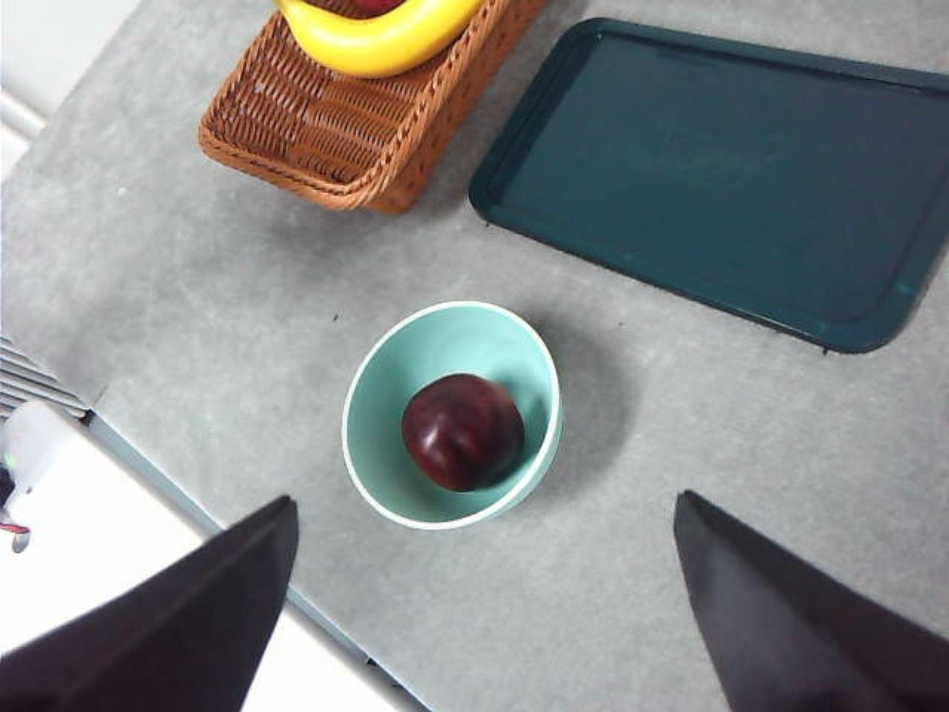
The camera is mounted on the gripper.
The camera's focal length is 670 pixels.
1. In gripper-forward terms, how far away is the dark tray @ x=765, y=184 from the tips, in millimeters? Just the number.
275
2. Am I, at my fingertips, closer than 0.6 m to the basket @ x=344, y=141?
yes
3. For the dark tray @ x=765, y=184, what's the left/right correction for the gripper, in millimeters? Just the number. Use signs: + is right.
+154
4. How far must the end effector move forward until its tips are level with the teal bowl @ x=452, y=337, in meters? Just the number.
0.25
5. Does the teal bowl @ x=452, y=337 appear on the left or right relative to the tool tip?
left
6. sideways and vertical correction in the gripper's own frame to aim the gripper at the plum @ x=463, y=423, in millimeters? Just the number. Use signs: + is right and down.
[-12, +79]
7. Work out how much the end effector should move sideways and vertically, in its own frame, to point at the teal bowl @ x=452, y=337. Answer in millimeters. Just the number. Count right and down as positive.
[-19, +56]
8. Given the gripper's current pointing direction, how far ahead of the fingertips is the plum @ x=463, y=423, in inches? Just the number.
7
